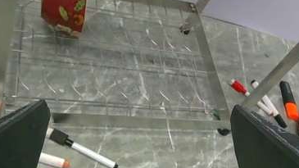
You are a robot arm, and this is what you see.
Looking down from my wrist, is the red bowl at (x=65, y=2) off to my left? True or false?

True.

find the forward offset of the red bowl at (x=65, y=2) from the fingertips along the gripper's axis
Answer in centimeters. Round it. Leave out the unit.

31

